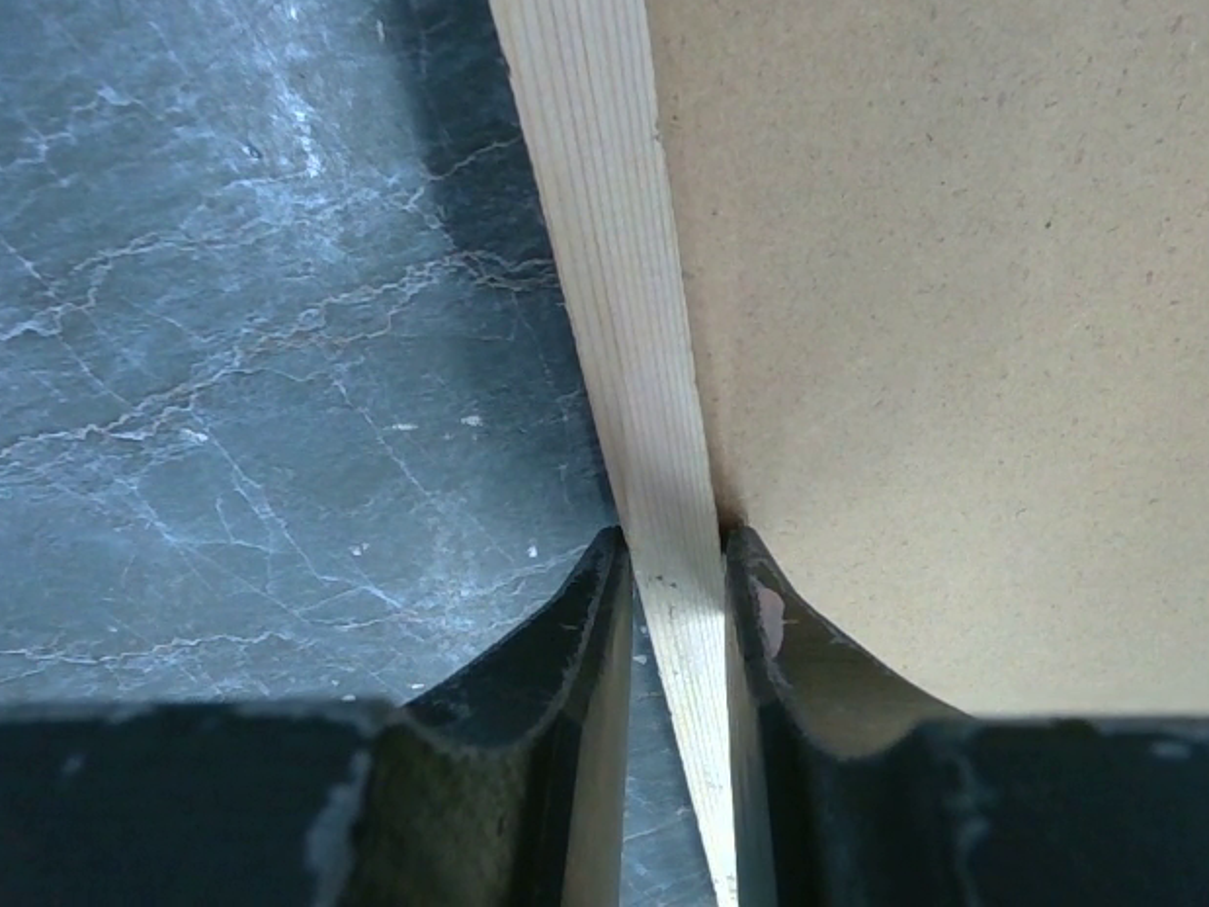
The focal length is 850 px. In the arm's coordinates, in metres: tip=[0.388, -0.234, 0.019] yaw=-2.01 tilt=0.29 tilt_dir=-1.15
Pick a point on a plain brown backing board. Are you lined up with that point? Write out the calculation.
Plain brown backing board: at (1092, 204)
Where the gripper would land: (669, 514)
Error right in the picture: about 0.067 m
Error up in the picture: about 0.055 m
Picture right, in the arm's axes = (cos(yaw), sin(yaw)) = (cos(-2.01), sin(-2.01)) = (-0.425, -0.905)
Picture up, in the arm's axes = (-sin(yaw), cos(yaw)) = (0.905, -0.425)
Move = error right * picture right + error up * picture up = 0.067 * (-0.425, -0.905) + 0.055 * (0.905, -0.425) = (0.021, -0.084) m
New position = tip + move = (0.388, -0.234) + (0.021, -0.084) = (0.409, -0.318) m
Distance to move = sqrt(0.021^2 + (-0.084)^2) = 0.087 m
Lined up (within 0.02 m)? 0.087 >= 0.02, so no
